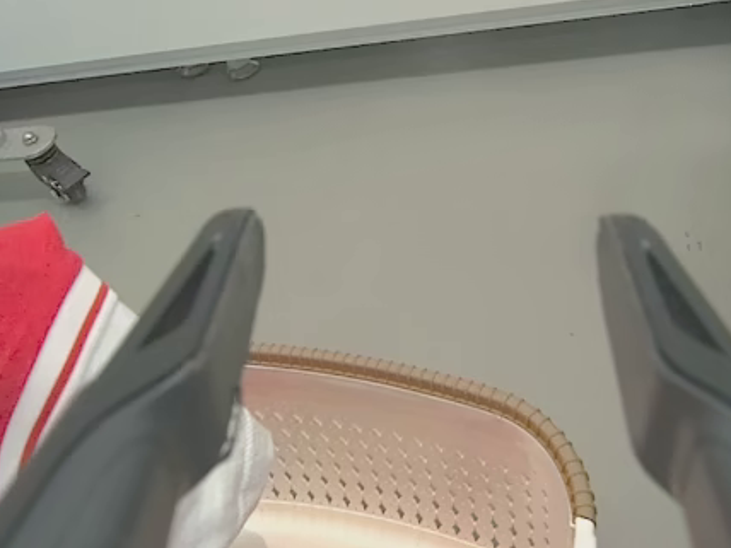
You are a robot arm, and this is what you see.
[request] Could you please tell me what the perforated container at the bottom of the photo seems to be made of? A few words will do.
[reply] Most likely molded plastic
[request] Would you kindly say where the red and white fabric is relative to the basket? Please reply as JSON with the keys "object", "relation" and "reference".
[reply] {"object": "red and white fabric", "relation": "partly in", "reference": "basket"}
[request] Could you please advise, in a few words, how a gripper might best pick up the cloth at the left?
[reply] Pinch a raised fold, lift gently
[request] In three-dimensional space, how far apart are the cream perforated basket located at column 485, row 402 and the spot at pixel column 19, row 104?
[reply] 0.806 m
